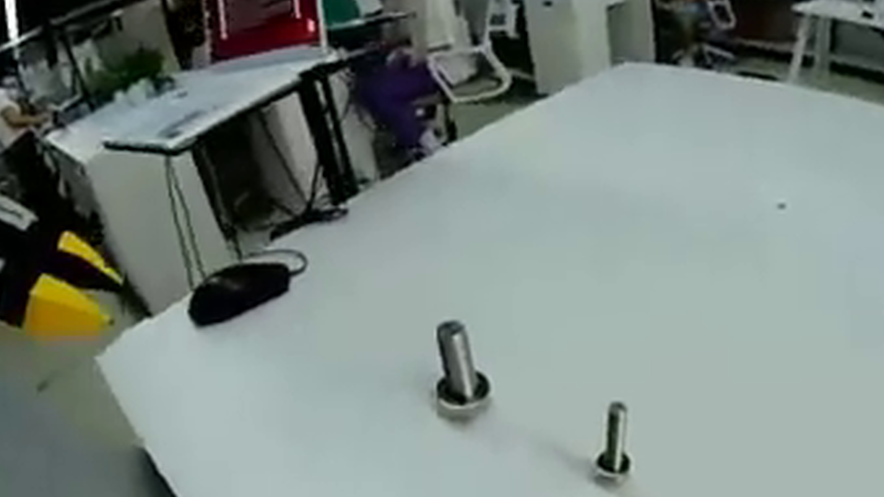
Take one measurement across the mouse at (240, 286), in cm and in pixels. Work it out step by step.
Real span ≈ 11.4 cm
Endpoints: (187, 312), (286, 266)
Span in the image = √((286 - 187)² + (312 - 266)²) = 109 px
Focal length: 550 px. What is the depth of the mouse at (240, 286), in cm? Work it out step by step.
Depth = focal length · real span / span in the image = 550 · 11.4 / 109 = 57.5 cm
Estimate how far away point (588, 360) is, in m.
0.373
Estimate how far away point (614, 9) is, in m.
3.176
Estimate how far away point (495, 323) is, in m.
0.433
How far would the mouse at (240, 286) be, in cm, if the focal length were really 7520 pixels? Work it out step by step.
Depth = focal length · real span / span in the image = 7520 · 11.4 / 109 = 786.5 cm
